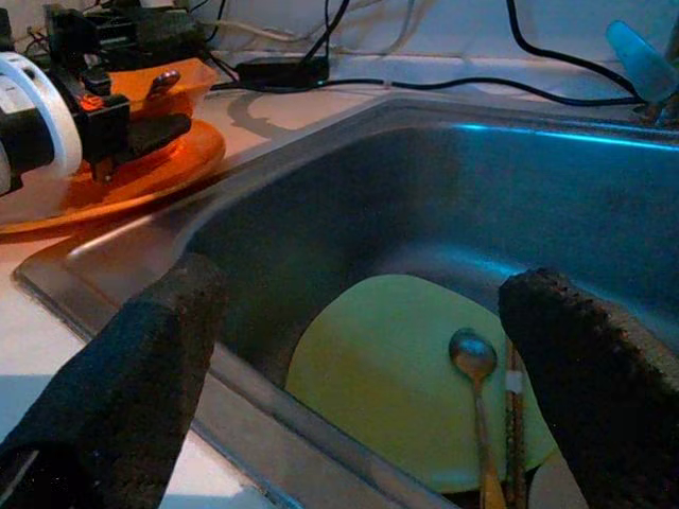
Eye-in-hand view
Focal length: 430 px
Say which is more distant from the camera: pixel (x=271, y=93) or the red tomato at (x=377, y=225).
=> red tomato not visible
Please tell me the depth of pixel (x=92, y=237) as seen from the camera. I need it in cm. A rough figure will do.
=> roughly 27 cm
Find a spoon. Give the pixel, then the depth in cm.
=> (x=474, y=366), 38 cm
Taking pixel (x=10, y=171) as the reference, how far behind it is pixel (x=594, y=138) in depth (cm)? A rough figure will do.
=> roughly 16 cm
